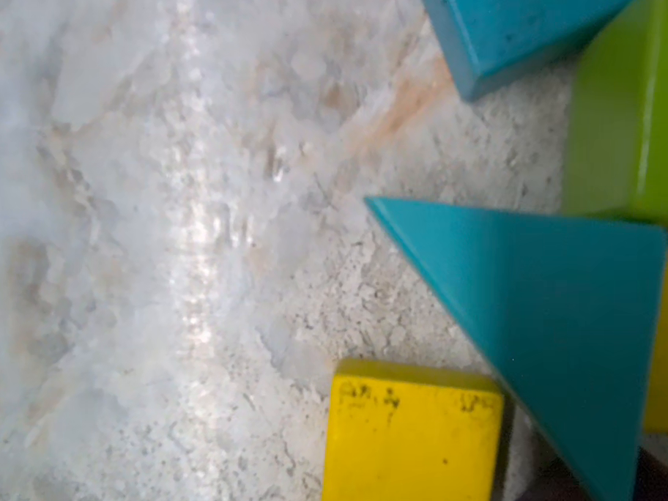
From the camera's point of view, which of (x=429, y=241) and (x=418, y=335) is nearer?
(x=429, y=241)

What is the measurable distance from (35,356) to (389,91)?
0.087 meters

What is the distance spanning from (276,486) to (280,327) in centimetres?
3.2

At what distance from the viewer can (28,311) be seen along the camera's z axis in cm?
10.5

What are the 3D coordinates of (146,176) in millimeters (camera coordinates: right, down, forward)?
(-36, -13, 102)

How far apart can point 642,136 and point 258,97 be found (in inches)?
2.60

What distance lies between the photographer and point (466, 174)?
9.5 centimetres

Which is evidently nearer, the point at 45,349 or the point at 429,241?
the point at 429,241

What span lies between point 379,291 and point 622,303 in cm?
4.4

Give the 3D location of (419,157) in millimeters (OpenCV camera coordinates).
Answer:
(17, -16, 96)

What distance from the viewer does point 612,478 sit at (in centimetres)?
6.7

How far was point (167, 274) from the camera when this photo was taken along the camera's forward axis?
0.102m

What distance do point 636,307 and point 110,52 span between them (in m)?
0.101

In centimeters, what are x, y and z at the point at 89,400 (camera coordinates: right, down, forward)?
(-5.0, 3.0, 10.4)

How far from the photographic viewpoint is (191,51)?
10.1 centimetres

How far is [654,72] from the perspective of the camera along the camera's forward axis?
6.8 centimetres

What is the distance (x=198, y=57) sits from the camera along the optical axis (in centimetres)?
10.0

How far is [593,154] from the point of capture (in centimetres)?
8.1

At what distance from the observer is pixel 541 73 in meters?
0.094

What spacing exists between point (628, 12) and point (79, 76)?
0.097 m
